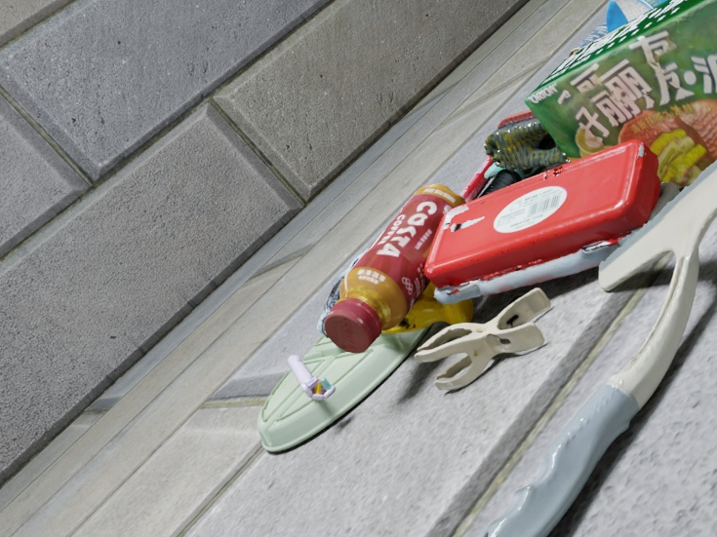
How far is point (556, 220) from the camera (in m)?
0.631
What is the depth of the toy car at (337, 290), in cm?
86.2
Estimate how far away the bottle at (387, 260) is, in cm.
72.8
